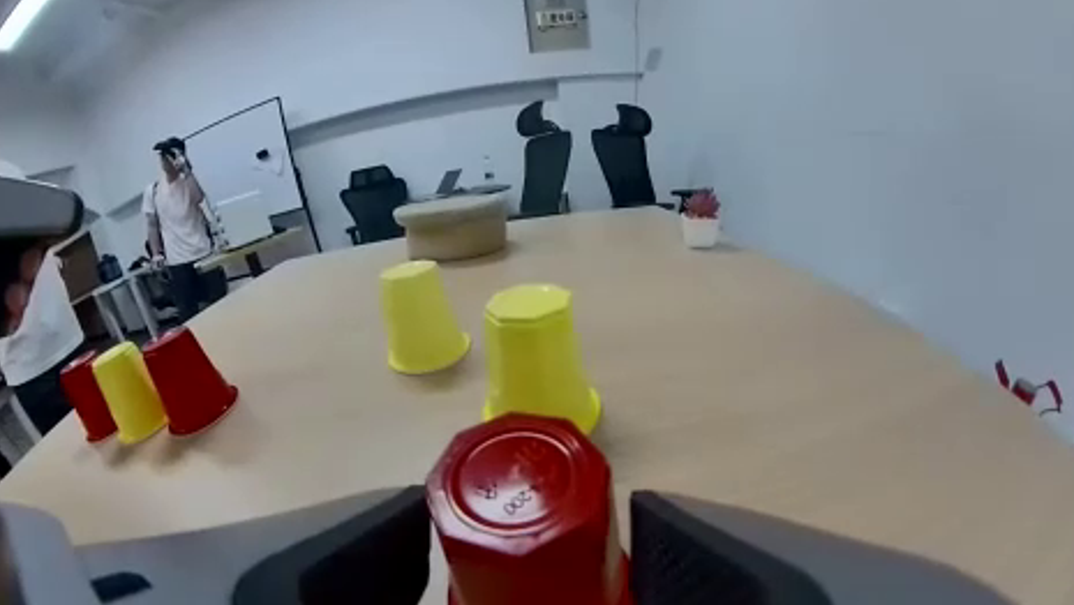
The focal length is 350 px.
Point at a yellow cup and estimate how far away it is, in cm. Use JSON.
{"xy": [534, 370], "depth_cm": 17.3}
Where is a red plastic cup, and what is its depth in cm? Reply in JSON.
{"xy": [520, 502], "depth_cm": 7.4}
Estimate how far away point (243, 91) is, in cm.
207.7
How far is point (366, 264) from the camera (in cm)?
63.8
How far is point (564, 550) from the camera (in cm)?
6.9
